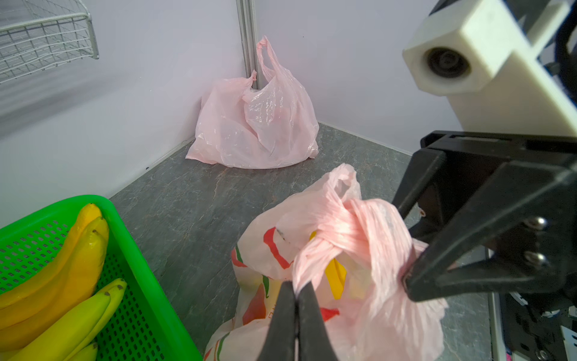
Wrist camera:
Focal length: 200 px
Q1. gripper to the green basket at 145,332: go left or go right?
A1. Relative to the gripper, the green basket at 145,332 is on the left.

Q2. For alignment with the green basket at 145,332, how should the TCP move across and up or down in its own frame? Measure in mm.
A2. In the end effector's frame, pointing the fingers straight at the green basket at 145,332 calls for a shift of 206 millimeters to the left and 222 millimeters down.

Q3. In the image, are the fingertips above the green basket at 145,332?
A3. Yes.

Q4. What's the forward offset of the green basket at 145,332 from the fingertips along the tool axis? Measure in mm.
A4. Along the gripper's pointing direction, the green basket at 145,332 lies ahead of the fingertips by 100 millimeters.

